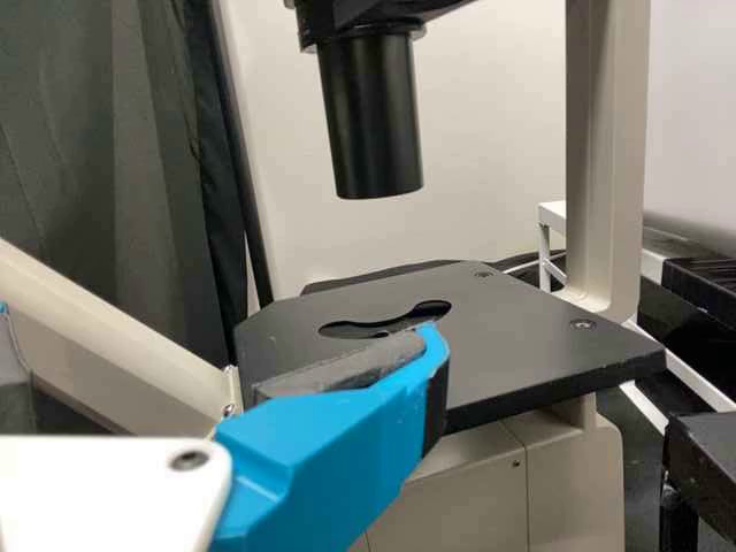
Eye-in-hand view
Question: Calculate the distance from the surface at x=490, y=445 to the dark tube at x=370, y=128.
Answer: about 6.8 in

Question: Tell me the distance between the camera and the surface at x=306, y=229.
Answer: about 39.3 in

Question: Is the surface at x=412, y=317 at less than 30 in from the camera? Write 1 for yes and 0 for no.
Answer: 1

